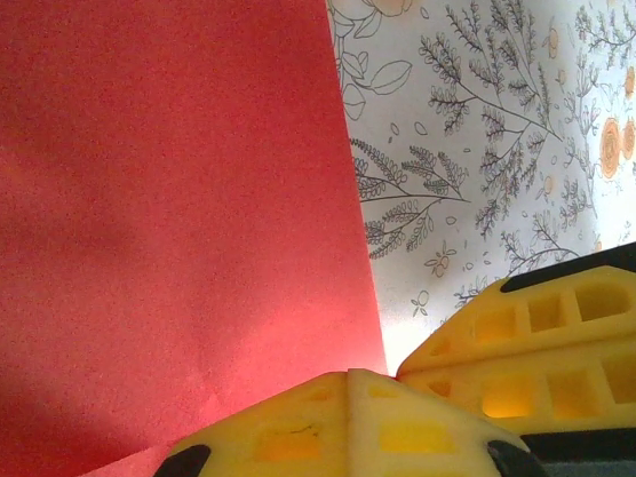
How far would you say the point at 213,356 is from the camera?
0.341 feet

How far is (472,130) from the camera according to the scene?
0.543 ft

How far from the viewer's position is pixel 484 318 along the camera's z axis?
0.111m

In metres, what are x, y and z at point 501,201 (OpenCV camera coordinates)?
(0.078, -0.016, 0.186)

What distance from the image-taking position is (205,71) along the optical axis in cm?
9.6

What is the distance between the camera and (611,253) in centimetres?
10.3

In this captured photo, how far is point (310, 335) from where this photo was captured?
0.123 meters

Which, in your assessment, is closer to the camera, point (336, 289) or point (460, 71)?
point (336, 289)

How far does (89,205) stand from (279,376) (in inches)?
2.46

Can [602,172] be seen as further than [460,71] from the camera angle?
Yes

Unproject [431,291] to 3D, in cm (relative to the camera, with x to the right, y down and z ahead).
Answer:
(4.1, 1.9, 15.8)

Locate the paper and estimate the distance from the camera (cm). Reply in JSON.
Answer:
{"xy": [153, 185], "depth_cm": 9.1}

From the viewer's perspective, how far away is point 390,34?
0.131 metres

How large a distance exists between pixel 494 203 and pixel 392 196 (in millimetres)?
65

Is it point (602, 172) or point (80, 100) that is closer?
point (80, 100)

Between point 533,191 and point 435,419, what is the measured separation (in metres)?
0.166

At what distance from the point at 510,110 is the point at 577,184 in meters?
0.088

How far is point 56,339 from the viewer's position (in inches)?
3.26
